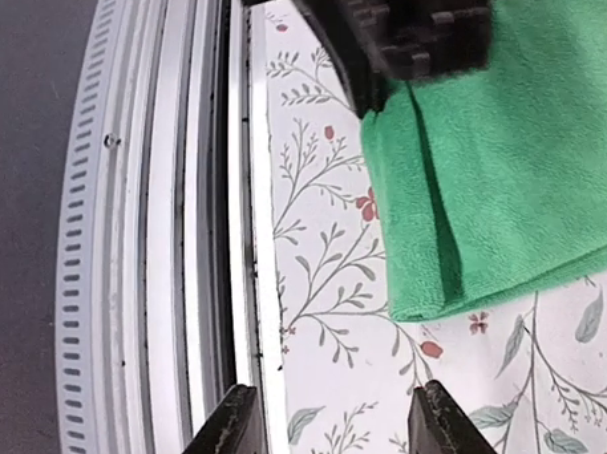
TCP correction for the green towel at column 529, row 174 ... Right 0.093m and up 0.001m
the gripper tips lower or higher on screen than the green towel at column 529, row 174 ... Lower
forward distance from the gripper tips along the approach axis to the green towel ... 0.117m
